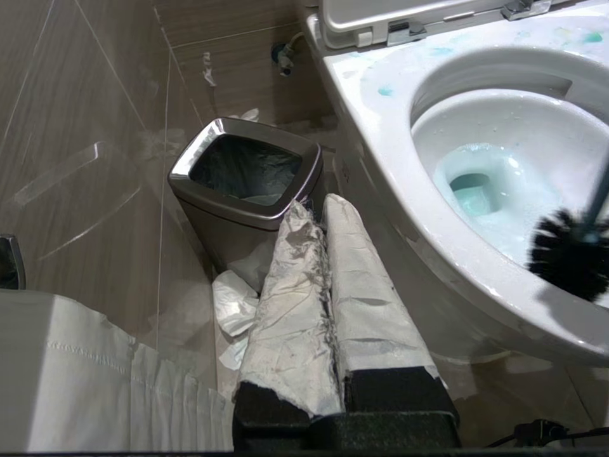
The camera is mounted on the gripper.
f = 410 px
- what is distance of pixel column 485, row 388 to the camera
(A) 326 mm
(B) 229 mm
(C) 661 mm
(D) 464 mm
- (C)
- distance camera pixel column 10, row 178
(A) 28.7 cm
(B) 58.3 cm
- (A)
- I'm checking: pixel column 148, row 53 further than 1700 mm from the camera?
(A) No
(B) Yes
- (A)
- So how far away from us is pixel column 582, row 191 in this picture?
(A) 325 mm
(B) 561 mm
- (B)
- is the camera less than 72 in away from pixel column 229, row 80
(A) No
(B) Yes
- (B)
